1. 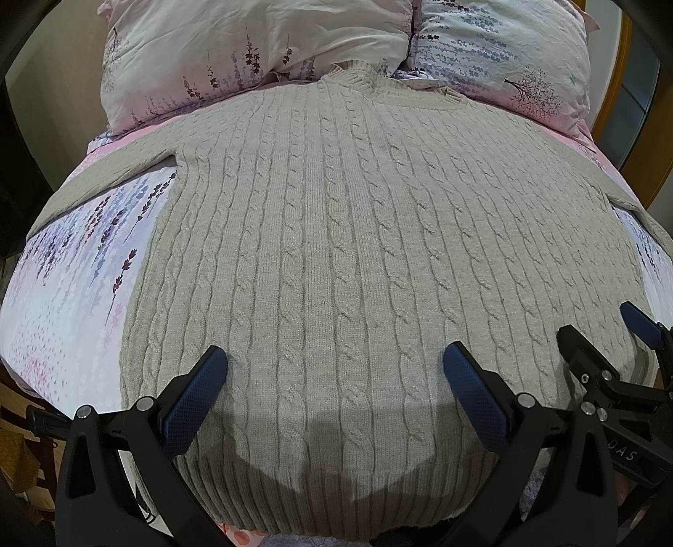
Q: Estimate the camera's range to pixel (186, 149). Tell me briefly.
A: The distance from the camera to pixel (186, 149) is 197 mm.
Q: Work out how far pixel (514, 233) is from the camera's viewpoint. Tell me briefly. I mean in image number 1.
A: From the lens, pixel (514, 233) is about 148 mm away.
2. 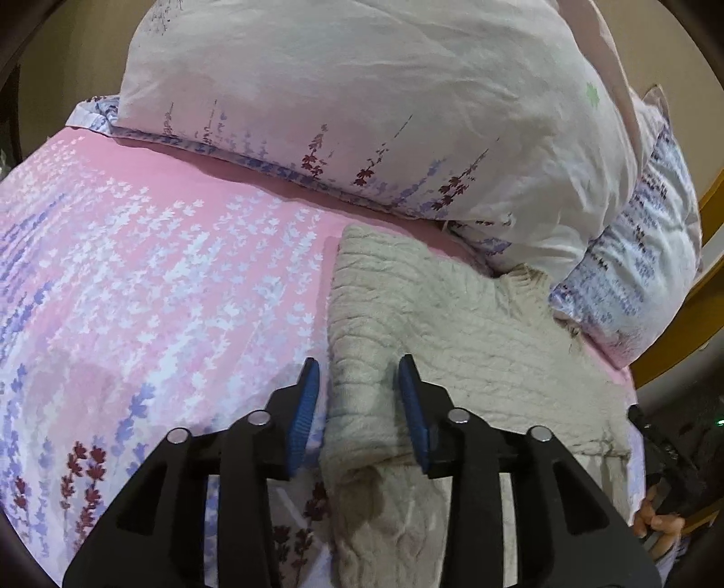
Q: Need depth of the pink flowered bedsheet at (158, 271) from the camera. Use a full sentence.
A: The camera's distance to the pink flowered bedsheet at (158, 271) comes out to 117 mm.
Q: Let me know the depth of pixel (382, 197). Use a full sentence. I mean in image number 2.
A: The estimated depth of pixel (382, 197) from the camera is 204 mm.
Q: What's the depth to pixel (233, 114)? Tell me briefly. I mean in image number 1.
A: The camera's distance to pixel (233, 114) comes out to 245 mm.
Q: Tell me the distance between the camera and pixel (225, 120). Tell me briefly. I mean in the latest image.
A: Along the camera's viewing axis, pixel (225, 120) is 140 mm out.
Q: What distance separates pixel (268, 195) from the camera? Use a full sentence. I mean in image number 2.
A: From the look of it, pixel (268, 195) is 182 mm from the camera.
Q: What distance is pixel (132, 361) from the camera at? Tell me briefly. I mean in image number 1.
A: The camera is separated from pixel (132, 361) by 103 mm.
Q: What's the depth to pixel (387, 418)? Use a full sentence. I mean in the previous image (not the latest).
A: Relative to the camera, pixel (387, 418) sits at a depth of 94 mm.
